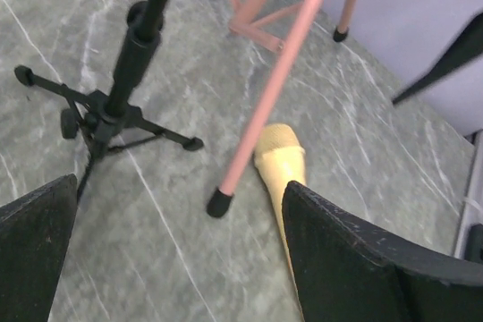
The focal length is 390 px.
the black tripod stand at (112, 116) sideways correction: Left by 5.0 cm
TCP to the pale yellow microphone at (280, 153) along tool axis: 14.0 cm
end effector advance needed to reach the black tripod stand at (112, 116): 9.5 cm
